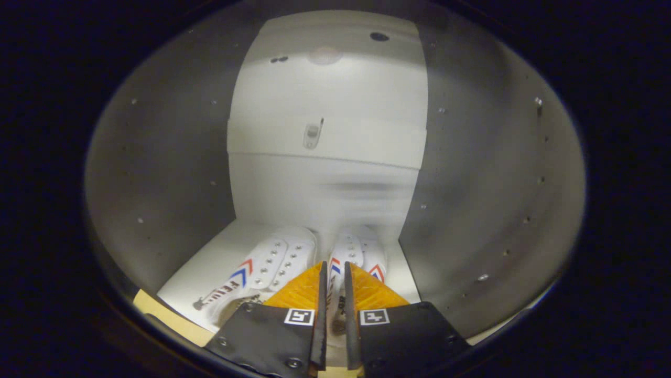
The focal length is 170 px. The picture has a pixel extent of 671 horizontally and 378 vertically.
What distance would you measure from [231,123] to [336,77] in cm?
20.4

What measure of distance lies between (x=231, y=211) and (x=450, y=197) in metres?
0.376

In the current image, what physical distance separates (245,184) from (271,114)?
6.08 inches

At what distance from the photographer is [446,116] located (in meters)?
0.163

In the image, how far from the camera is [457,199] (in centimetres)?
14.5

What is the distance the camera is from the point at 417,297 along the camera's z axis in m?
0.165

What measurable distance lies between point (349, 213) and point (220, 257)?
233mm

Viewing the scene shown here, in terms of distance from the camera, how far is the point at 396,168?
0.257m

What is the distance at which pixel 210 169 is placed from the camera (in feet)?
0.749

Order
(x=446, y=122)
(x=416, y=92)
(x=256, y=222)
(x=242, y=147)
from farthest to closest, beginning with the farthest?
(x=256, y=222), (x=242, y=147), (x=416, y=92), (x=446, y=122)

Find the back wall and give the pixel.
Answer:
[325,105]

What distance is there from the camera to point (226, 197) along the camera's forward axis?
0.284 m

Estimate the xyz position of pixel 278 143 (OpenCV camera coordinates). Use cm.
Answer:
(-9.9, -9.8, 25.4)

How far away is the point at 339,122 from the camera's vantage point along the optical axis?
237 mm

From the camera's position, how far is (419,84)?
7.91 inches

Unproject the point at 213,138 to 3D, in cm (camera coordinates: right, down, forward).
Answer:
(-21.4, -11.2, 21.7)

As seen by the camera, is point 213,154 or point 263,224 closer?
point 213,154

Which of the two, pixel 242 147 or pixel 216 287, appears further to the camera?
pixel 242 147

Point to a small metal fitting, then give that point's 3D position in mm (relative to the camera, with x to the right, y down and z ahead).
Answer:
[313, 136], at (-41, -105, 247)
